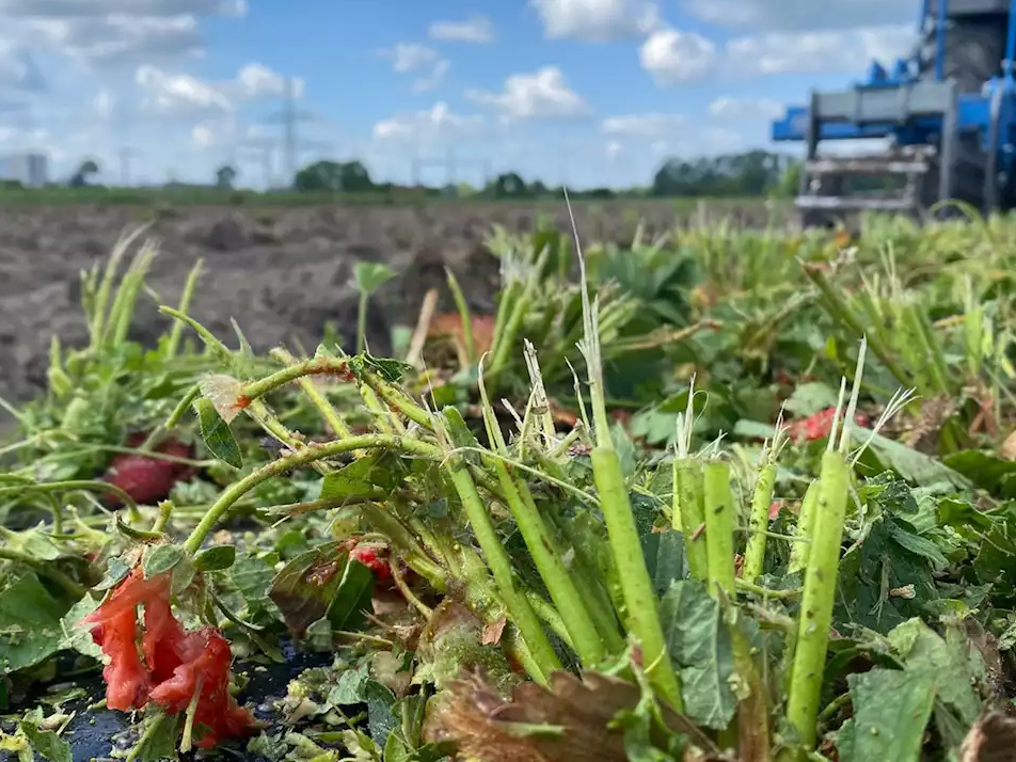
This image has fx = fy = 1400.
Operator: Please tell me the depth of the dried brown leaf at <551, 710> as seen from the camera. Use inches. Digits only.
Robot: 11.0
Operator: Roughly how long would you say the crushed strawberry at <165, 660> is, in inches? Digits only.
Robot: 1.9
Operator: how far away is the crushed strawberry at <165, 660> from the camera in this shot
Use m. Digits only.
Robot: 0.352
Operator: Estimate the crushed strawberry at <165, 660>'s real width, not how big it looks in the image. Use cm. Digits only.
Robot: 3.2
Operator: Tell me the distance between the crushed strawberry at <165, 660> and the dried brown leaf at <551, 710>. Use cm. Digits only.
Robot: 11.8
